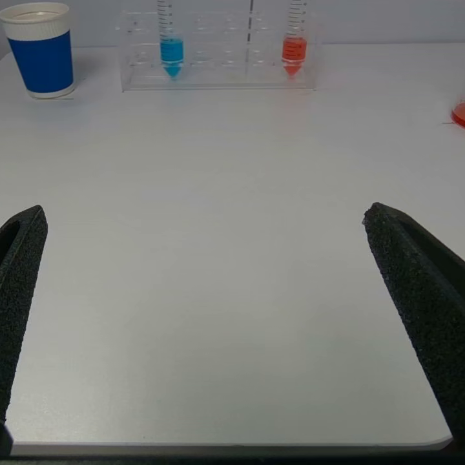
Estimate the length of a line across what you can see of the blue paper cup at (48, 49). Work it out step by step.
Physical size ≈ 6.6 cm
Edge pixels: (12, 52), (70, 48)
Size in the image = √((70 − 12)² + (52 − 48)²) = 58 px
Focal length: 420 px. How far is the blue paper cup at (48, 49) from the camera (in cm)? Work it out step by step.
Depth = focal length × physical size / size in the image = 420 × 6.6 / 58 = 47.8 cm
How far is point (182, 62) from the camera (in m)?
0.53
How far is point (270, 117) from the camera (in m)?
0.46
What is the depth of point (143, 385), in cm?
22.8
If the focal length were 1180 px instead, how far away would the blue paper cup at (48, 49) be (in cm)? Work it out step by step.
Depth = focal length × physical size / size in the image = 1180 × 6.6 / 58 = 134.3 cm
